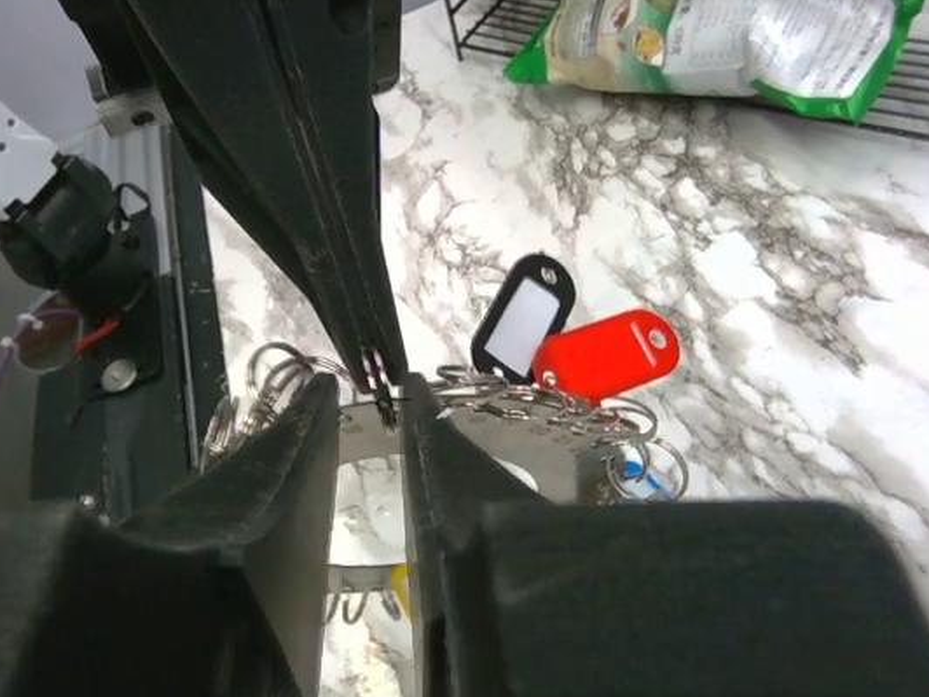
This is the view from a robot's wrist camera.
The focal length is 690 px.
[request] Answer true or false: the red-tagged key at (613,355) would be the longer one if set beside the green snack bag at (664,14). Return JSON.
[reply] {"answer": "false"}
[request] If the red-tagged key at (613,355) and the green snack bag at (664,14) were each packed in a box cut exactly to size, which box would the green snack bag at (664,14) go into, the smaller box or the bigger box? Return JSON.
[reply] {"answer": "the bigger box"}
